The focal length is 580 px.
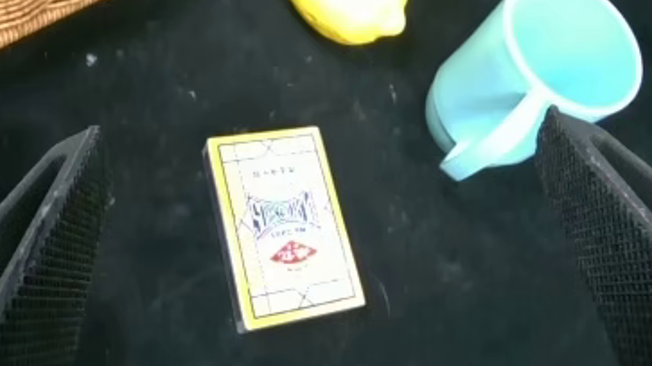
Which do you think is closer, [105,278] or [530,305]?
[105,278]

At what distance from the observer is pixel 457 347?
31.4 cm

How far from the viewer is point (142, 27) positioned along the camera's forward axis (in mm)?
320

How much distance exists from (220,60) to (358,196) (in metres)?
0.112

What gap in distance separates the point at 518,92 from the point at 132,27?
20.9 cm

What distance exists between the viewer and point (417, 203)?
0.339m

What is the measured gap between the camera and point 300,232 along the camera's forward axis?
291 millimetres

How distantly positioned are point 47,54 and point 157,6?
2.72 inches

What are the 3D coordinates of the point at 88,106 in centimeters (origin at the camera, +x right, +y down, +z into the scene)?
(-12.5, -4.0, 29.4)

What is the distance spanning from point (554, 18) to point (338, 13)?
11.6 centimetres

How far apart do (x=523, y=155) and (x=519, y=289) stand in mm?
76

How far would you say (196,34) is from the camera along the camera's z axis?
1.087 ft

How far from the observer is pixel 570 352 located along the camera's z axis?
33.5 centimetres

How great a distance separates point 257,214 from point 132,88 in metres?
0.099

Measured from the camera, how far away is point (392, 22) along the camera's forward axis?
32.9cm

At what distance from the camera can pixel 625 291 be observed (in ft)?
0.322

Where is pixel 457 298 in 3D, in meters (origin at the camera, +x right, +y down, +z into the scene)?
(0.070, 0.062, 0.325)

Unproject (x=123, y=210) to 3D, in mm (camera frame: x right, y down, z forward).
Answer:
(-101, 14, 281)

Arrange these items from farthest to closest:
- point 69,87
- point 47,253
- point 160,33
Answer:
point 160,33 > point 69,87 > point 47,253

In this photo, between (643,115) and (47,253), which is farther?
(643,115)

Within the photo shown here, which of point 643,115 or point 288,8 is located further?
point 643,115

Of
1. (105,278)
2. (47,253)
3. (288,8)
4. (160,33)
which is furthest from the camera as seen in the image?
(288,8)

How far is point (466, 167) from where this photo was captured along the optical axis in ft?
1.020
